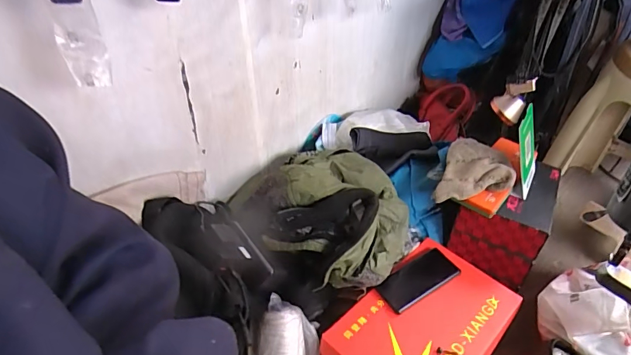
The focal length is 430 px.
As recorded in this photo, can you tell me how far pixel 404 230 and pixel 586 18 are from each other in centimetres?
51.3

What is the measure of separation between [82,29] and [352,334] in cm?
53.0

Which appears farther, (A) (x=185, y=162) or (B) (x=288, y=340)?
(A) (x=185, y=162)

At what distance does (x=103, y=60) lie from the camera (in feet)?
1.594

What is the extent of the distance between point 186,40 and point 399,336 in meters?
0.537

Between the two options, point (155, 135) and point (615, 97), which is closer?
point (155, 135)

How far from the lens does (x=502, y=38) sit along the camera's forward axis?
88.2cm

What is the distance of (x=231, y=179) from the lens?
31.31 inches

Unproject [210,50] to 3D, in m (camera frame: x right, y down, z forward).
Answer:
(-0.150, -0.184, 0.658)

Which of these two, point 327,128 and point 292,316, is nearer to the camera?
point 292,316

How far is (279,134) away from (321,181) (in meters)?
0.167

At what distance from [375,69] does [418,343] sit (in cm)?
58.4

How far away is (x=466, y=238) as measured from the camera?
77.0 centimetres

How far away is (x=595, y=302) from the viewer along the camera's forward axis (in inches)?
24.20

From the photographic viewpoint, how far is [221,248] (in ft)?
2.110

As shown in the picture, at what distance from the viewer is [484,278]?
73.7 centimetres

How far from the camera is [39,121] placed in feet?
0.945

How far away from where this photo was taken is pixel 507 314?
68.5 cm

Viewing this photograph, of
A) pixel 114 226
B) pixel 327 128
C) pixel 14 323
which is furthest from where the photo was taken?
pixel 327 128

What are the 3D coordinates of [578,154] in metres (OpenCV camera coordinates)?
(0.668, -0.058, 1.021)

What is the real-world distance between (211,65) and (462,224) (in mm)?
498

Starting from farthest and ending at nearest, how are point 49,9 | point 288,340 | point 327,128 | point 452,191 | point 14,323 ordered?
point 327,128
point 452,191
point 288,340
point 49,9
point 14,323

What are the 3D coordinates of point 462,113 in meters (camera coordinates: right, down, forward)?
(0.353, -0.153, 0.995)
